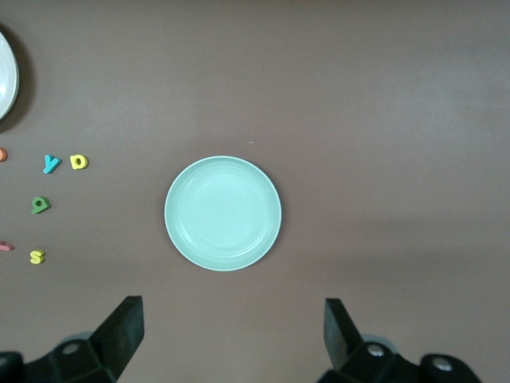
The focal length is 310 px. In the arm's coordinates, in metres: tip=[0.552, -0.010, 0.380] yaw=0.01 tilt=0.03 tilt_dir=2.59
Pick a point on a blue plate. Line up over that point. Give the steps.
Blue plate: pixel (221, 205)
Spot straight below the gripper: (254, 205)
Offset right in the picture ≈ -0.058 m
Offset up in the picture ≈ 0.001 m
Picture right, in the arm's axes = (cos(yaw), sin(yaw)) = (cos(0.01), sin(0.01)) = (1.000, 0.010)
Picture up, in the arm's axes = (-sin(yaw), cos(yaw)) = (-0.010, 1.000)
Move = offset right × picture right + offset up × picture up = -0.058 × (1.000, 0.010) + 0.001 × (-0.010, 1.000) = (-0.058, 0.000) m
Target = tip + move = (0.552, -0.010) + (-0.058, 0.000) = (0.494, -0.010) m
Length of the move = √((-0.058)² + 0.000²) = 0.058 m
Lined up already (within 0.02 m)? 0.058 ≥ 0.02, so no
